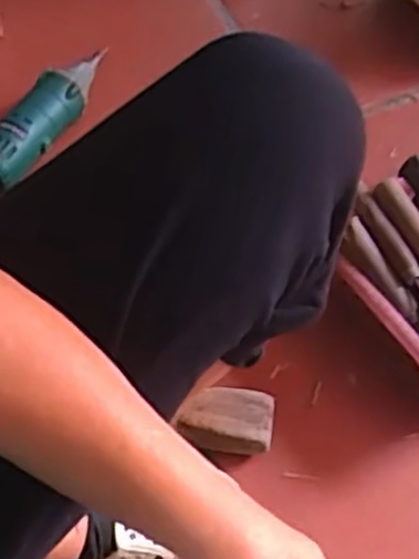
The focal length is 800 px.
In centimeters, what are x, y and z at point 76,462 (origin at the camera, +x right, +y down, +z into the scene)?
(-5.8, 8.1, 34.7)

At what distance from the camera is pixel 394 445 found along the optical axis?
2.271 ft

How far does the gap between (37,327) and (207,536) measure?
0.119m

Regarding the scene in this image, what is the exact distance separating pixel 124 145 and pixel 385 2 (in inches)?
28.81

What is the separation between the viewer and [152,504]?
0.341 meters

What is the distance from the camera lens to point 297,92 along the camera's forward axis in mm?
380

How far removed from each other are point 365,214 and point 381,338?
0.114m

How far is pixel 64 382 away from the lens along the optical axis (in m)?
0.347

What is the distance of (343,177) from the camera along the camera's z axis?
391 millimetres

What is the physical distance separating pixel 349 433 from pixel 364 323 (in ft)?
0.337

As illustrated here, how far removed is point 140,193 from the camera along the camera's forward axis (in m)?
0.391

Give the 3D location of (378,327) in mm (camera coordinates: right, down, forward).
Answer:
(155, 45, 730)

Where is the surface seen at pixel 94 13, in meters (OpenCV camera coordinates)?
(-0.144, -0.329, 1.054)

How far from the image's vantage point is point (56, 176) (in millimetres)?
408

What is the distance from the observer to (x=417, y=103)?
3.076 ft

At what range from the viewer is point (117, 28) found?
105.3 cm
